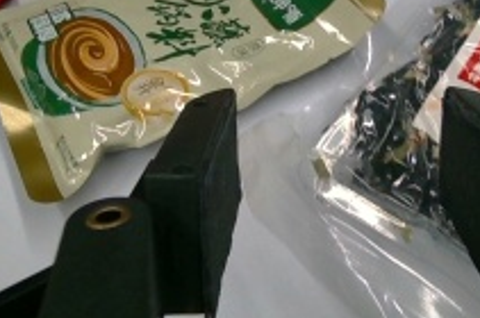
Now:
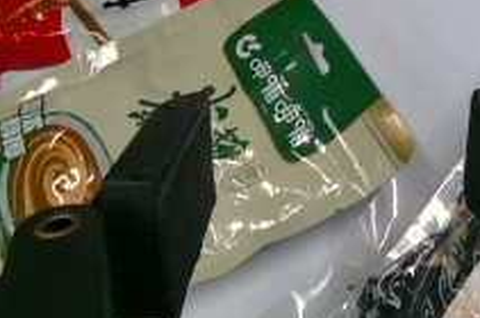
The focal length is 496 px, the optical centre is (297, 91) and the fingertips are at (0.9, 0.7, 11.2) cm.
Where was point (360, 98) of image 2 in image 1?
out of view
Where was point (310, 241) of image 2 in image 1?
[310, 81]
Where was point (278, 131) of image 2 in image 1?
[274, 15]
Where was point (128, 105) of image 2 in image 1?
[145, 2]
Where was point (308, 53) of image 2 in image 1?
out of view
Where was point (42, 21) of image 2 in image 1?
out of view
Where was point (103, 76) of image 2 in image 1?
out of view
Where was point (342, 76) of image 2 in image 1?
out of view
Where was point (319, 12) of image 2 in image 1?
out of view
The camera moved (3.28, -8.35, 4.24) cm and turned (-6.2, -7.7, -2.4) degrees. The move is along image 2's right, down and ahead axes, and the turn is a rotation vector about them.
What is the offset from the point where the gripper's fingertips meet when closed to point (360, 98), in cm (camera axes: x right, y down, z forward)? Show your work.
Same point in image 1: out of view, so can't triangulate
Depth ≈ 19.5 cm
Right of the camera = (x - centre x) * depth / focal length = (360 - 297) * 19.5 / 496 = 2.5 cm
Down from the camera = (y - centre y) * depth / focal length = (98 - 91) * 19.5 / 496 = 0.3 cm
Offset = (right, down, depth) - fingertips = (2.5, 0.3, 19.5) - (0.9, 0.7, 11.2) = (1.6, -0.4, 8.3) cm
Between the fingers? no
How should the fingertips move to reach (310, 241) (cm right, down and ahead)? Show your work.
Same point in image 1: (310, 81)
Lens distortion: small
Corrected for the turn = (310, 81) rotated by (6.2, 7.7, 2.4) degrees = (379, 28)
Parallax in y = 28 - 241 = -213 px
Pixels from centre = 28 - 91 = -63 px
Depth = (focal length * move down - pixels from centre * move ahead) / parallax = (496 * (-8.35) - (-63) * 4.24) / (-213) = (-4141.6 - (-267.12)) / (-213) = -3874.48 / (-213) = 18.2 cm
Right of the camera = (x - centre x) * depth / focal length = (310 - 297) * 18.2 / 496 = 0.5 cm
Down from the camera = (y - centre y) * depth / focal length = (241 - 91) * 18.2 / 496 = 5.5 cm
Offset = (right, down, depth) - fingertips = (0.5, 5.5, 18.2) - (0.9, 0.7, 11.2) = (-0.4, 4.8, 7.0) cm
Between the fingers? no
